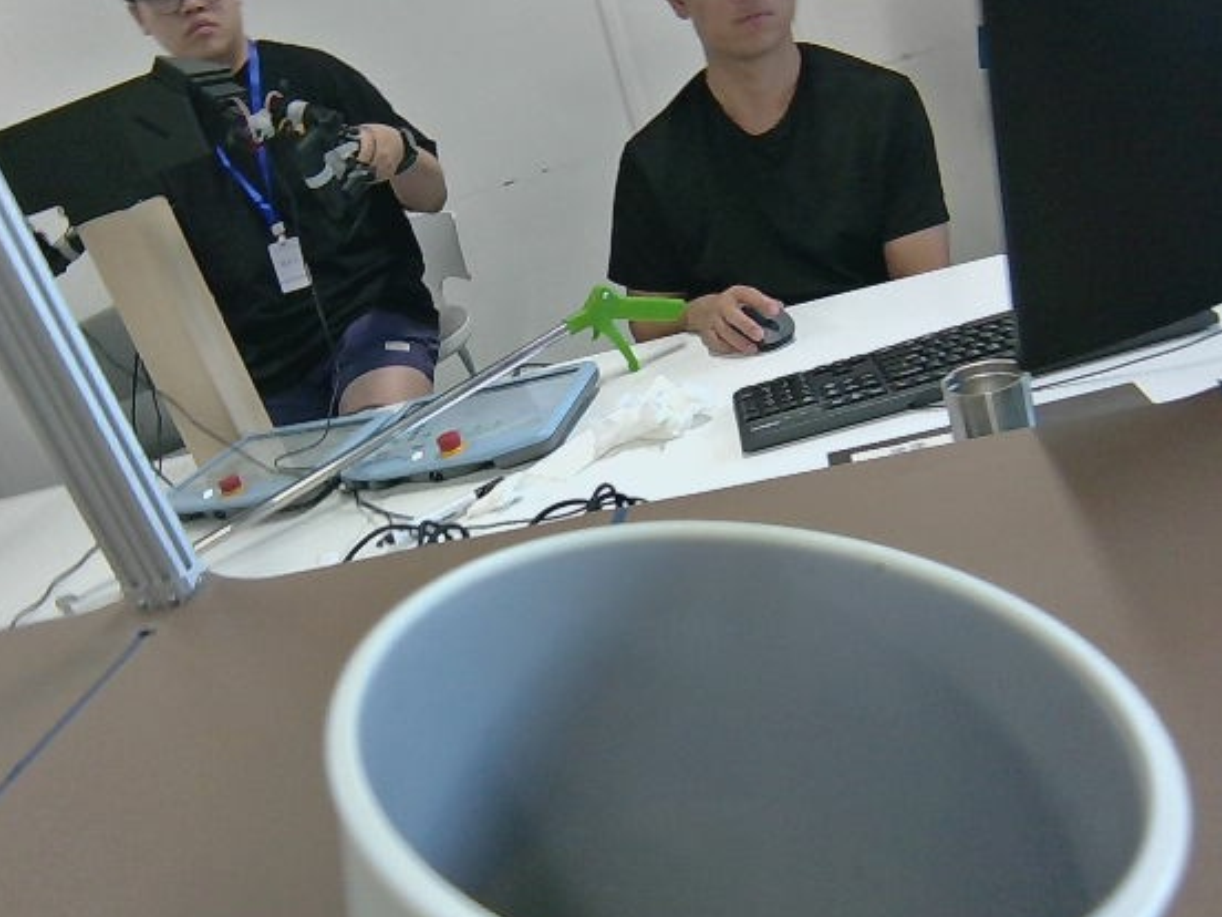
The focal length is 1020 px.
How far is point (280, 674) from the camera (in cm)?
69.8
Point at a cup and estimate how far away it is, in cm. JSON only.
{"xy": [665, 745], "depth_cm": 15.1}
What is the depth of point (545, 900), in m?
0.15
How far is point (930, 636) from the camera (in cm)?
13.4
